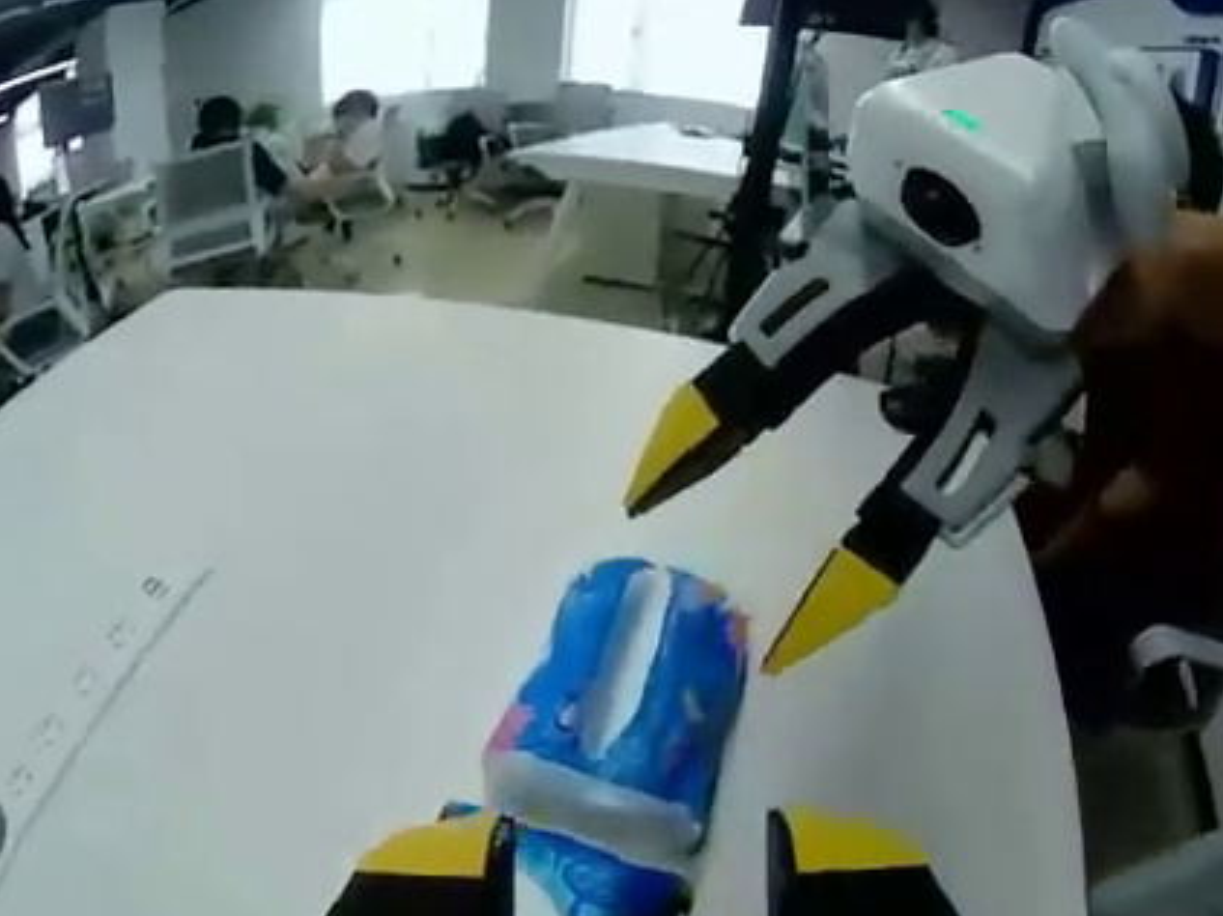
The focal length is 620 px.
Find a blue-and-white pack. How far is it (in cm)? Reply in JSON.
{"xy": [607, 749], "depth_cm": 22.5}
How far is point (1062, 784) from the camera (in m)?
0.28
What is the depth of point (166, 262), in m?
1.87
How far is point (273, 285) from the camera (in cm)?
245.0
